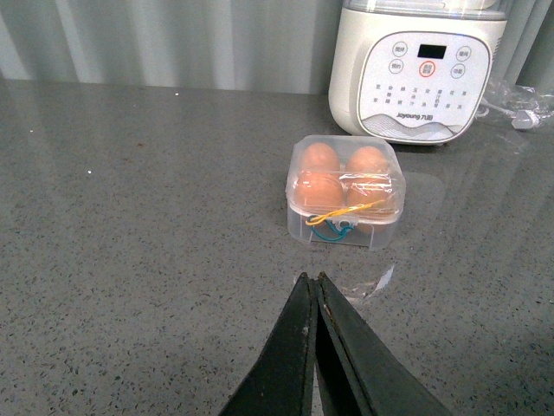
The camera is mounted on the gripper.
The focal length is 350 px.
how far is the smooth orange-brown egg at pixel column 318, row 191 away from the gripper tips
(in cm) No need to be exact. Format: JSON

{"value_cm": 19}

